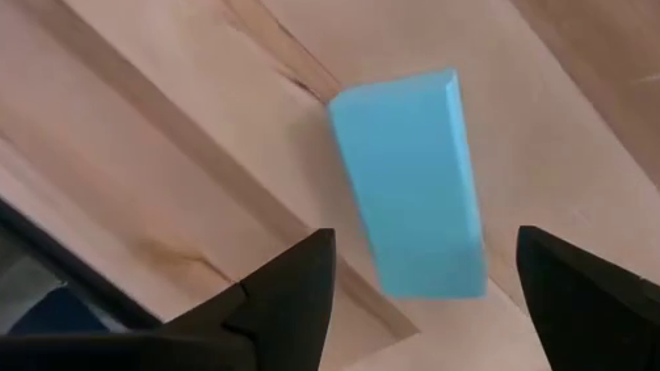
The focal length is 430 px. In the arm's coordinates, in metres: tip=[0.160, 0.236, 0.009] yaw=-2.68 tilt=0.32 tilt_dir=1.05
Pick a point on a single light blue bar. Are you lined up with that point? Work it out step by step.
Single light blue bar: at (410, 184)
Spot straight below the gripper: (435, 233)
Gap right in the image ≈ -0.008 m
Gap up in the image ≈ 0.014 m
Image right, in the arm's axes = (cos(yaw), sin(yaw)) = (cos(-2.68), sin(-2.68)) = (-0.895, -0.445)
Image up, in the arm's axes = (-sin(yaw), cos(yaw)) = (0.445, -0.895)
Move = gap right × image right + gap up × image up = -0.008 × (-0.895, -0.445) + 0.014 × (0.445, -0.895) = (0.013, -0.009) m
Goal = tip + move = (0.160, 0.236) + (0.013, -0.009) = (0.173, 0.227) m
Length of the move = √(0.013² + (-0.009)²) = 0.016 m
Lined up (within 0.02 m)? 0.016 < 0.02, so yes
